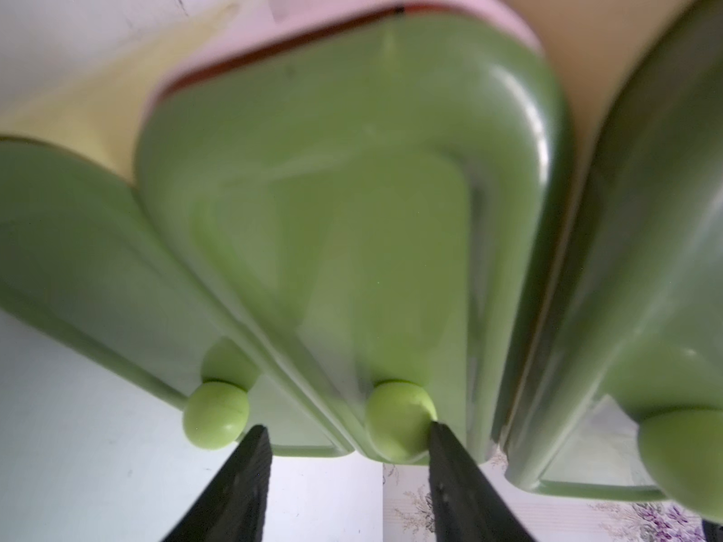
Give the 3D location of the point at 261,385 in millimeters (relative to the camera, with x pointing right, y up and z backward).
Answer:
(-35, -38, -107)

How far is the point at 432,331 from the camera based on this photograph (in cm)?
7.8

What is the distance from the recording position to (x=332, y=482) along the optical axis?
335 millimetres

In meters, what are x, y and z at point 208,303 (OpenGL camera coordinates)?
(-0.038, -0.007, -0.074)

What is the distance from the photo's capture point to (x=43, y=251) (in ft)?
0.22

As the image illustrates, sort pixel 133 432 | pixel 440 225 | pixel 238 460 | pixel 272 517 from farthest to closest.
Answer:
pixel 272 517 → pixel 133 432 → pixel 238 460 → pixel 440 225

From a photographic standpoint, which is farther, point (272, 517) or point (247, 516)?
point (272, 517)

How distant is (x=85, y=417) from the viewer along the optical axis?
110 mm

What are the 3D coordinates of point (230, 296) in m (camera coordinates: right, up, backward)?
(-0.030, -0.005, -0.069)

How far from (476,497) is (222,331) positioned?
0.241ft

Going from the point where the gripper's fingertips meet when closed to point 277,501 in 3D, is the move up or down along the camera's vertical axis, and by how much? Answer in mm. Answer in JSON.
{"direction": "down", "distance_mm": 111}

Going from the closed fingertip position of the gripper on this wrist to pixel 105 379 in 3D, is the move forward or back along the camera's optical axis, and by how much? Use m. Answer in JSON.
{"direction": "forward", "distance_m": 0.022}

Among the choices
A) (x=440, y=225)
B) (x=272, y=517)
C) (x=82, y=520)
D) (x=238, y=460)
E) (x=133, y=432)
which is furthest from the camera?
(x=272, y=517)

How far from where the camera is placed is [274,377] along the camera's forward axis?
0.10 meters

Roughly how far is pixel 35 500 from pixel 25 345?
0.05m

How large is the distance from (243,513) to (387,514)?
697 millimetres

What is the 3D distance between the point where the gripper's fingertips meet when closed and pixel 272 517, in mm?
182

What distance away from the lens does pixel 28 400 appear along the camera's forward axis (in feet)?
0.31

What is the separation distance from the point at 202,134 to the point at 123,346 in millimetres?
82

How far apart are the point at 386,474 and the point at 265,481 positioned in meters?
0.69

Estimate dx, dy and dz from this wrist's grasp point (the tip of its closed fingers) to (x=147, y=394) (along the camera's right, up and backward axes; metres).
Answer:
(-0.094, -0.002, -0.039)

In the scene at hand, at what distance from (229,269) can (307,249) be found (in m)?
0.02

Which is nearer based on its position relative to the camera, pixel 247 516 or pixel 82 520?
pixel 247 516

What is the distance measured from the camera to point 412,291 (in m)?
0.07

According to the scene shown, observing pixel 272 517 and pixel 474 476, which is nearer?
pixel 474 476

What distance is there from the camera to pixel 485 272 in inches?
2.44

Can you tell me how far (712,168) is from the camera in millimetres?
42
